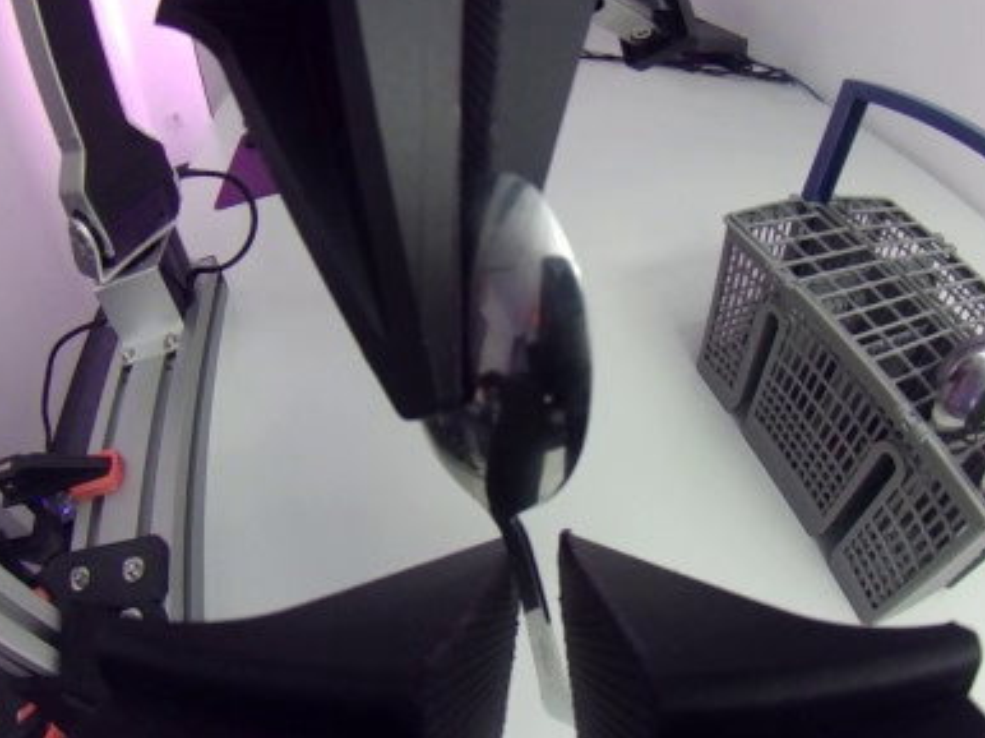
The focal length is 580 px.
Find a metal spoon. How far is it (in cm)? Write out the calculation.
Location: (506, 440)
Opposite edges: (431, 440), (581, 449)
Size in pixels = √((581 − 431)² + (449 − 440)²) = 150 px
Actual size ≈ 2.0 cm
Depth = focal length × actual size ÷ size in pixels = 580 × 2.0 ÷ 150 = 7.7 cm
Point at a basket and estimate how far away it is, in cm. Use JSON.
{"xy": [853, 300], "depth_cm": 26.6}
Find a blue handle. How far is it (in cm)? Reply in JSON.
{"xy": [858, 93], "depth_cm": 24.9}
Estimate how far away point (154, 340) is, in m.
0.353
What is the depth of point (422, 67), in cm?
5.7
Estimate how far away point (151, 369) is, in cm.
33.9
